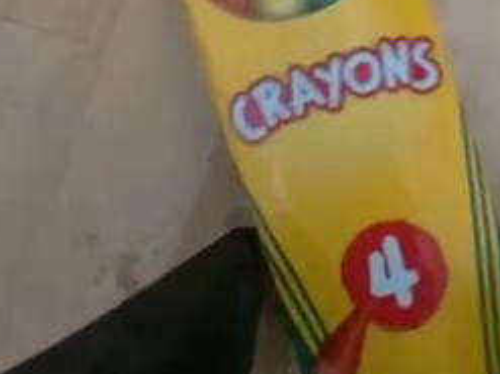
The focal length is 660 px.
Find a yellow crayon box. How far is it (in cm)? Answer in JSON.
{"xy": [355, 158], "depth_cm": 8.9}
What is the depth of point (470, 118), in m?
0.110
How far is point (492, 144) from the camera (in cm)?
11.0
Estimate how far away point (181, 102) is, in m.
0.107
